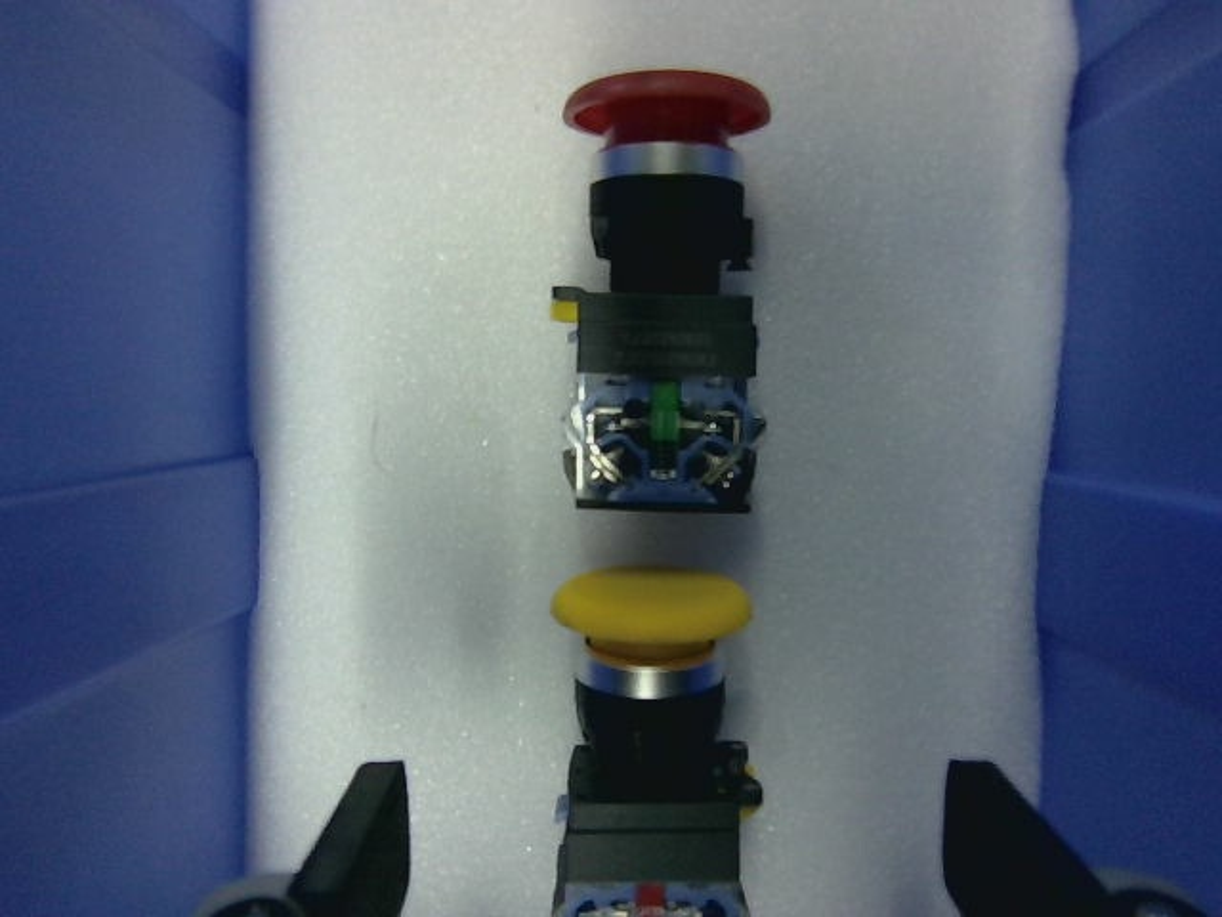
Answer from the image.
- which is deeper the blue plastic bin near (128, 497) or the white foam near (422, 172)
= white foam
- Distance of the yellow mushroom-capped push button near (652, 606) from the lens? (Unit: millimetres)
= 163
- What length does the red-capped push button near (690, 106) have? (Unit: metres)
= 0.037
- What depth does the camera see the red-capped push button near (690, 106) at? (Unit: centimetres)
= 15.4
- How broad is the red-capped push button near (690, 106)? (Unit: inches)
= 0.4
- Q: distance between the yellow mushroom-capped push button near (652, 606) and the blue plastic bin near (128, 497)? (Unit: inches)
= 3.6
